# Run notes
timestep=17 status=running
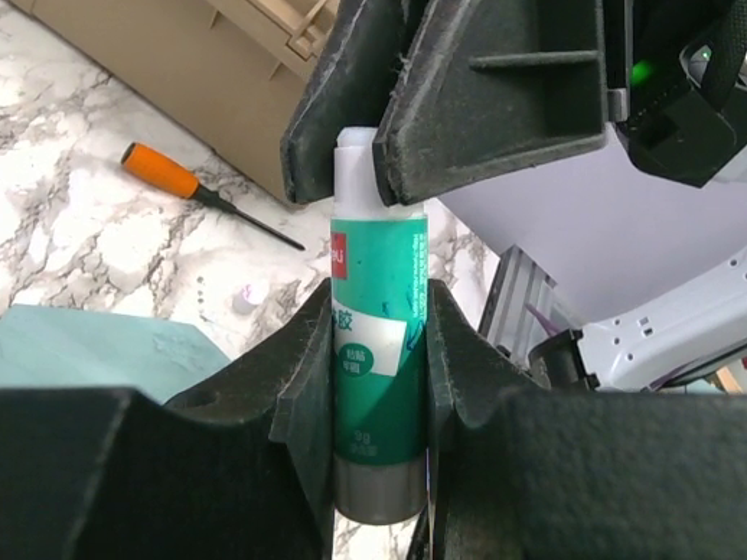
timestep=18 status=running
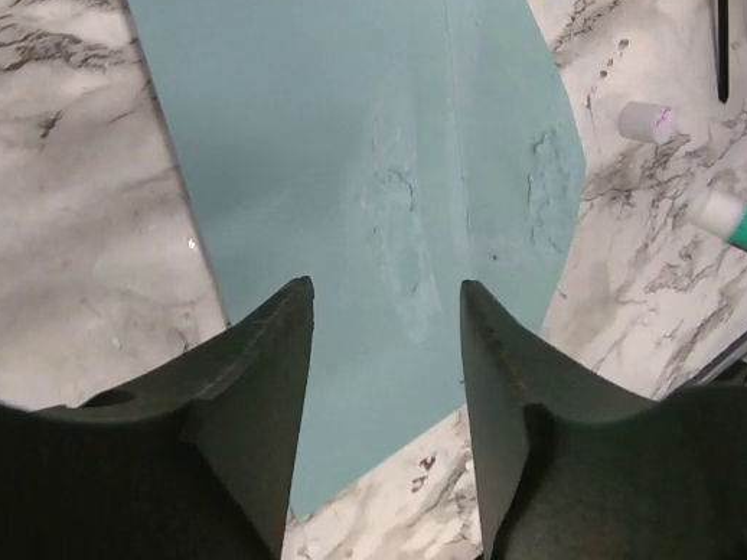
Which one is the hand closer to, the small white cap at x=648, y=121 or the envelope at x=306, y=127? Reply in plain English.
The envelope is the closer one.
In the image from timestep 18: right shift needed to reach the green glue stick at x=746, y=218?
Yes.
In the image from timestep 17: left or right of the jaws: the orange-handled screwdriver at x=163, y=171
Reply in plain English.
Left, judging by the image.
